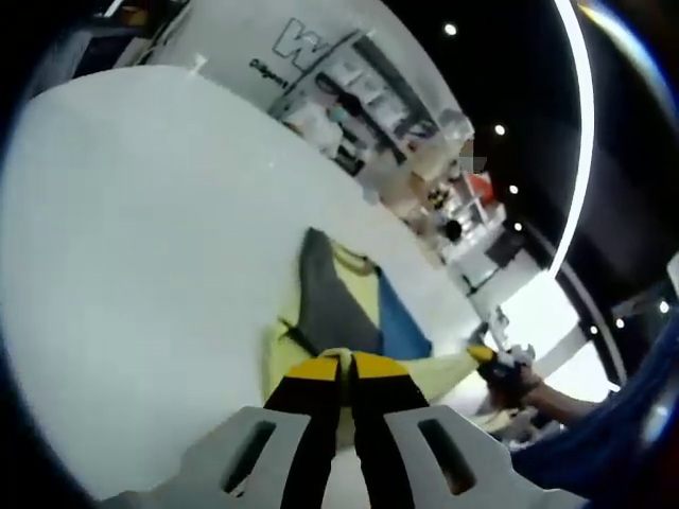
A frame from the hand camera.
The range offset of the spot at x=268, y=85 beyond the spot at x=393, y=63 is 28 cm.
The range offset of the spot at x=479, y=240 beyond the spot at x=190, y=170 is 454 cm.
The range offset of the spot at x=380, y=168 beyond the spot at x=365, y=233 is 237 cm.
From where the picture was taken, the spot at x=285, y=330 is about 19 cm away.
